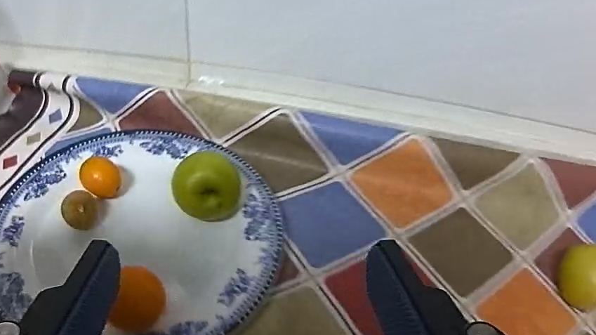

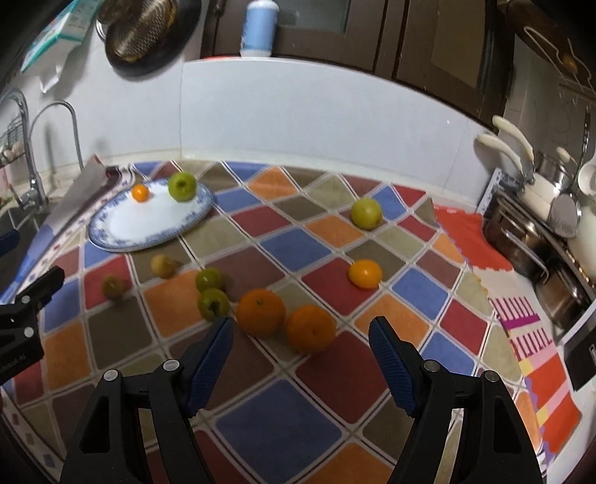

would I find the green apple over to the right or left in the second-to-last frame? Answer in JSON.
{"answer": "left"}
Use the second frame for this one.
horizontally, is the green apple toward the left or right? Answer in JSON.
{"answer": "left"}
